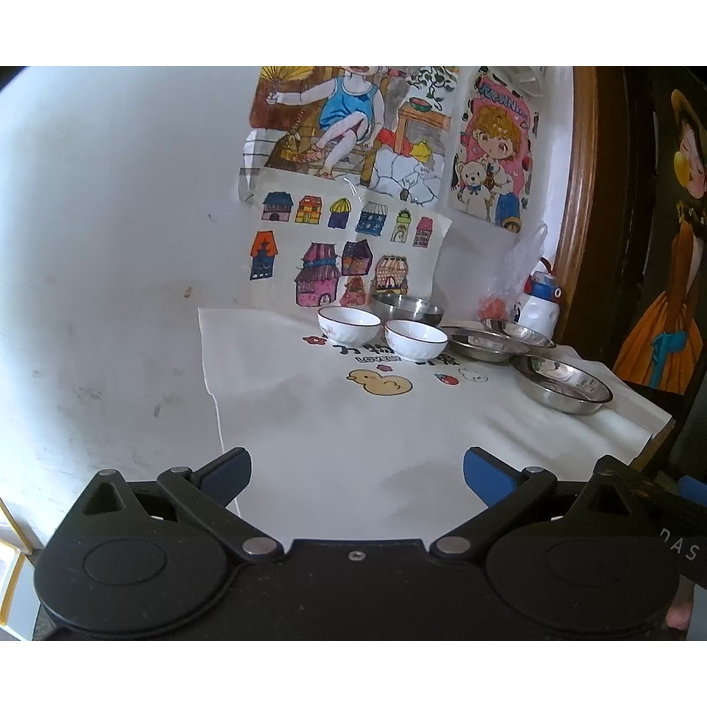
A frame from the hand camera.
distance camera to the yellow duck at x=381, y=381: 367 millimetres
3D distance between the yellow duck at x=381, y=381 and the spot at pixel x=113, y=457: 558 millimetres
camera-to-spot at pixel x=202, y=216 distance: 423 millimetres
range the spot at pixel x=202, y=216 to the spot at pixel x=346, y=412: 376 millimetres
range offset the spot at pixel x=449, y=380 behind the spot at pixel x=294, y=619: 360 millimetres
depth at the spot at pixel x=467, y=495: 219 millimetres
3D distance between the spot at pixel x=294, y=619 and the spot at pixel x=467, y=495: 207 millimetres
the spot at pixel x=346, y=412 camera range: 296 millimetres
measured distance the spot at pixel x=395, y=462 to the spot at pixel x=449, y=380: 187 millimetres
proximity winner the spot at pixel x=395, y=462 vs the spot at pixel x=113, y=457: the spot at pixel x=395, y=462
